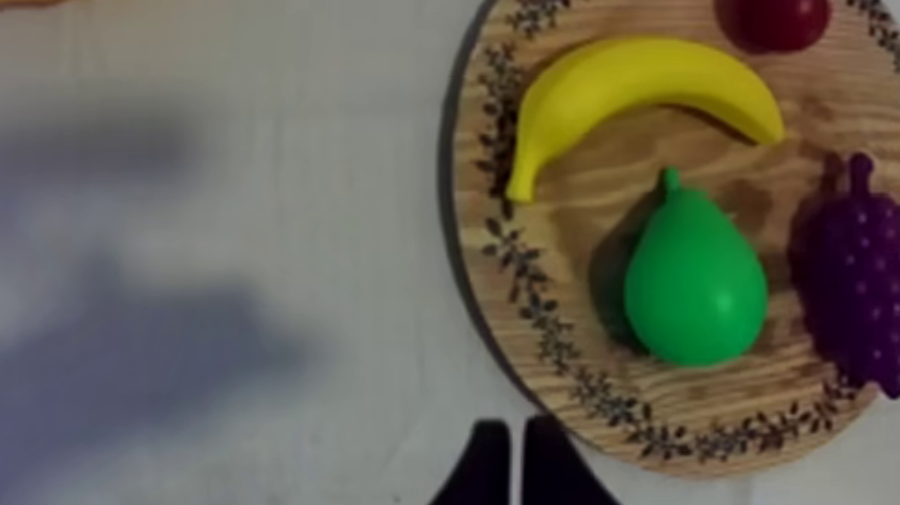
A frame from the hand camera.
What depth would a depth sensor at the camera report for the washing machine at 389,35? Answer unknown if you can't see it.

unknown

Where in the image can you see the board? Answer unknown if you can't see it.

532,292

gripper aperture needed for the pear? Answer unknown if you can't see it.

~0.07 meters.

